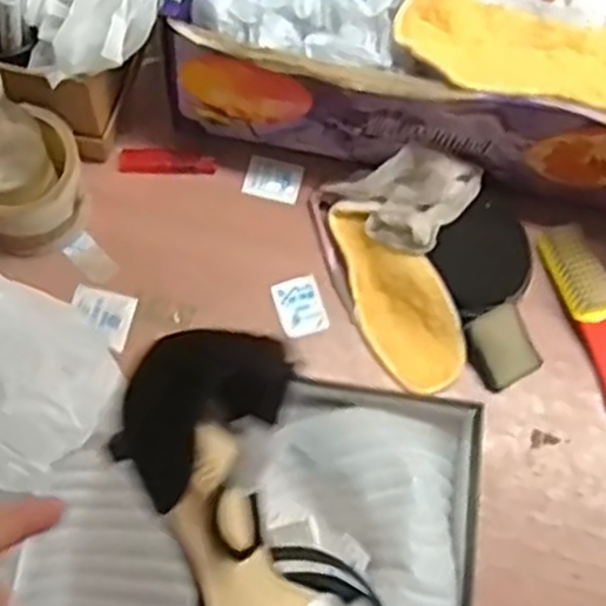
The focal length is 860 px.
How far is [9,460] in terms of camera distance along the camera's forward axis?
541 millimetres

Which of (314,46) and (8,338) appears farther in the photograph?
(314,46)

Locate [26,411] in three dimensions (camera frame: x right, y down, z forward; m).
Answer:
(-0.174, 0.068, 0.532)

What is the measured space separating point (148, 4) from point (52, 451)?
1.006 feet

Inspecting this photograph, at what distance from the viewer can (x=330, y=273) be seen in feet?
2.285

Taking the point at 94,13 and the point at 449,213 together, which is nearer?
the point at 94,13

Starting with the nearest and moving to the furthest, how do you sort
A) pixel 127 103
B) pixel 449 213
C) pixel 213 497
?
pixel 213 497, pixel 449 213, pixel 127 103

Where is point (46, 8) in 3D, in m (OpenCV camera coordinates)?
(-0.178, -0.204, 0.587)

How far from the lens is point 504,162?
2.266 feet

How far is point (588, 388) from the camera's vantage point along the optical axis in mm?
688

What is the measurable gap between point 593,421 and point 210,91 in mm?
386

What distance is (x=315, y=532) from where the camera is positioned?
0.590 m

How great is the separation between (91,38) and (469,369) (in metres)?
0.370

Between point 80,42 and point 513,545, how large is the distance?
1.542 ft

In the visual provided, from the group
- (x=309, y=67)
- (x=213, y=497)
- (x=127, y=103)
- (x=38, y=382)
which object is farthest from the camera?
(x=127, y=103)

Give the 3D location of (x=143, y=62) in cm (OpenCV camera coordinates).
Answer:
(-13.8, -20.8, 74.0)

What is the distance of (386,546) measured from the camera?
1.887 feet

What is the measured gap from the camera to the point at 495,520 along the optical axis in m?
0.644

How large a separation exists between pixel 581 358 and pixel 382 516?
8.80 inches

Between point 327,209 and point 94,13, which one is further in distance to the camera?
point 327,209

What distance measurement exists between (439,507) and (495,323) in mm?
166

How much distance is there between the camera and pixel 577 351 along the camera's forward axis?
690 mm

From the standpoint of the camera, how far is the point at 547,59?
0.602m
